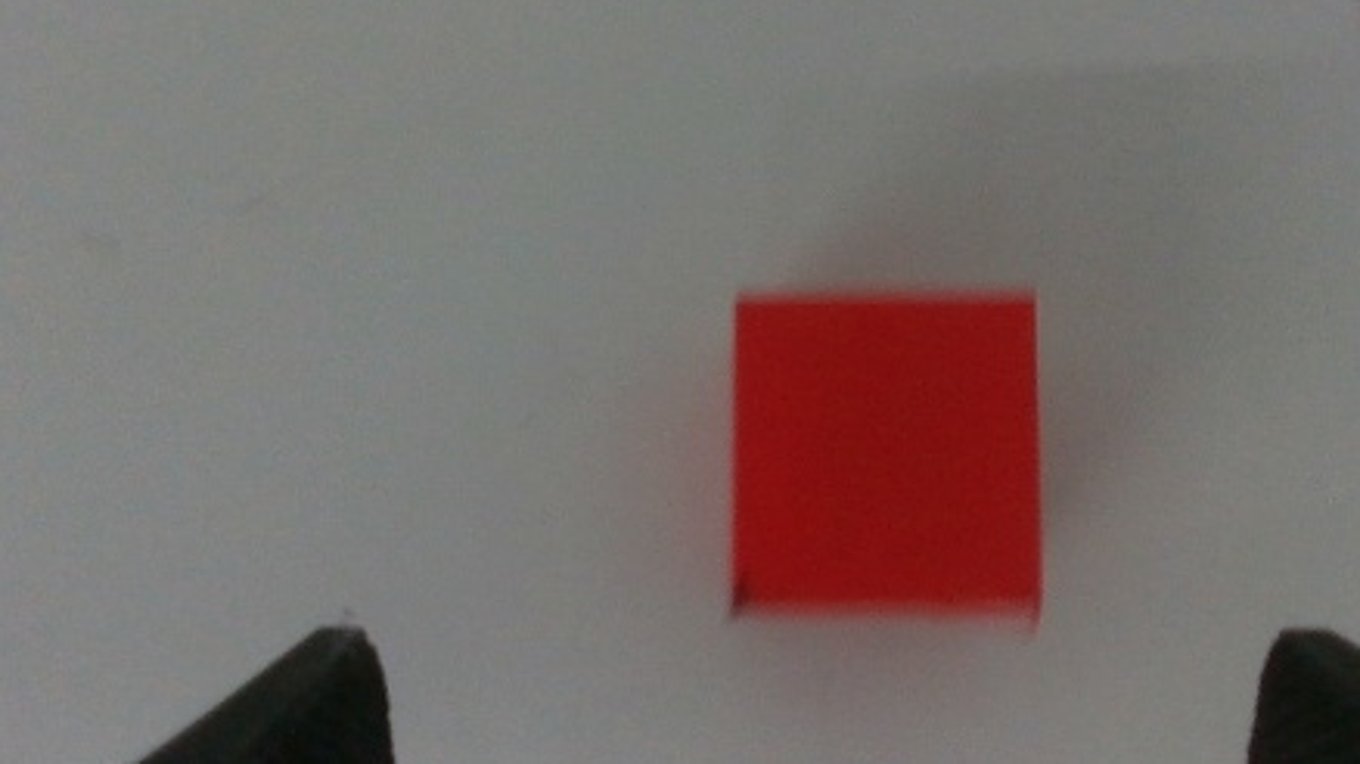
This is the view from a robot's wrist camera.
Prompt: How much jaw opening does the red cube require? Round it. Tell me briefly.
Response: The span of the red cube from edge to edge is 2 inches.

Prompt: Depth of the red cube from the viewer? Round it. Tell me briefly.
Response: The red cube lies at roughly 9 inches from the camera.

